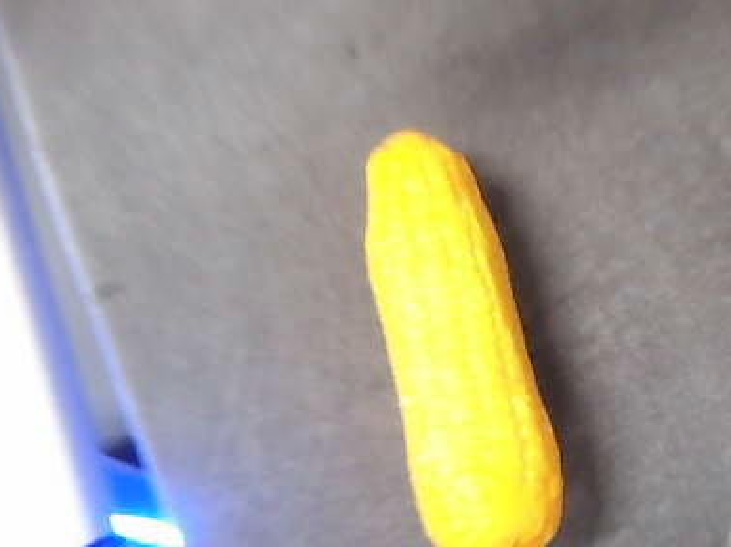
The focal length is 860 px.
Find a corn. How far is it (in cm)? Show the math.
Pixel: (460, 359)
Opposite edges: (389, 367), (523, 338)
Apparent size = √((523 − 389)² + (367 − 338)²) = 137 px
Actual size ≈ 3.9 cm
Depth = focal length × actual size / apparent size = 860 × 3.9 / 137 = 24.5 cm
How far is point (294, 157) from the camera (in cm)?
28.4
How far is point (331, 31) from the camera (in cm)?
29.0
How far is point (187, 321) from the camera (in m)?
0.280
